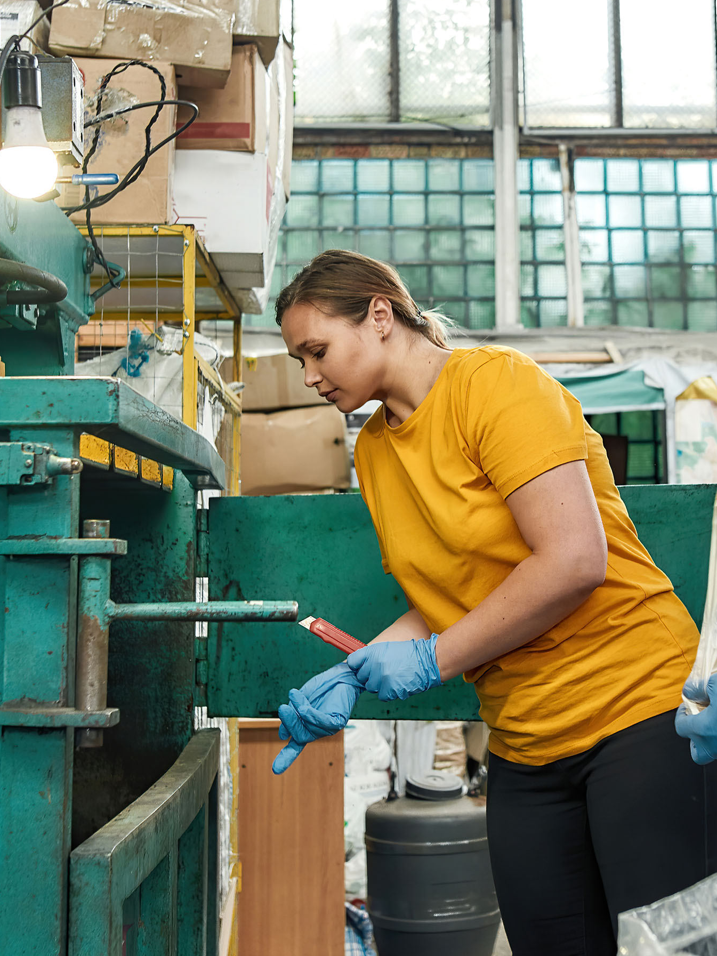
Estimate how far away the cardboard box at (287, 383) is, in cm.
524.6
